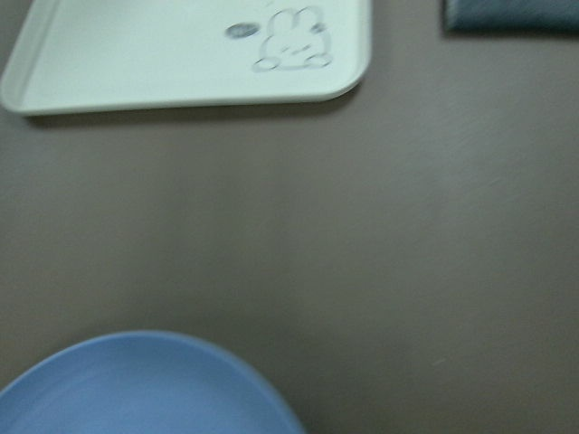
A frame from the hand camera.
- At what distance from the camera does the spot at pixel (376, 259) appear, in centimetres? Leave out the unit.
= 26.0
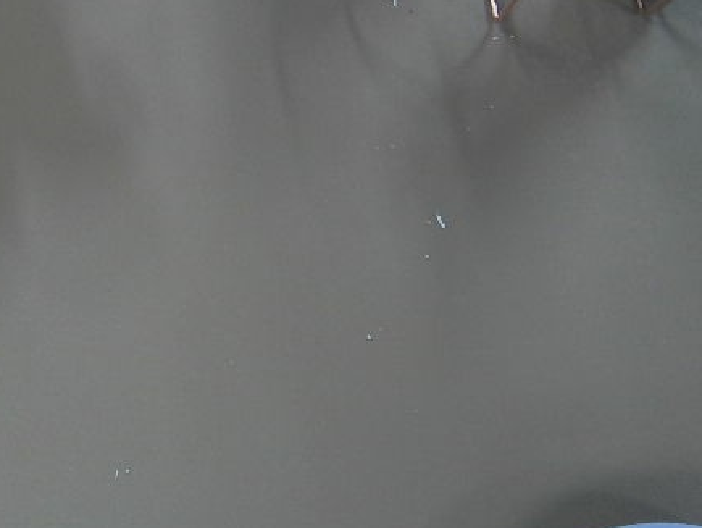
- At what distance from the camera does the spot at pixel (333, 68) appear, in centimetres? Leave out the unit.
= 40.7
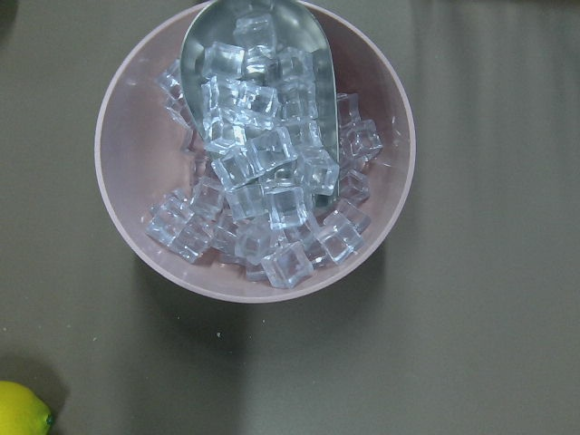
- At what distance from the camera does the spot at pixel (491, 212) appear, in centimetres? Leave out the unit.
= 35.4
